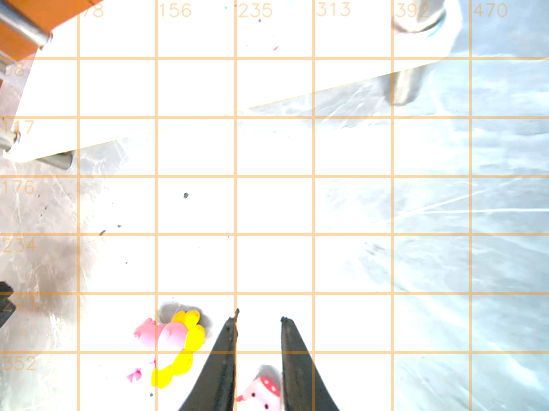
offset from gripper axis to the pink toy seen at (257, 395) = 0 cm to the right, then 11 cm down
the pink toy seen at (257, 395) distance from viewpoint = 17 cm
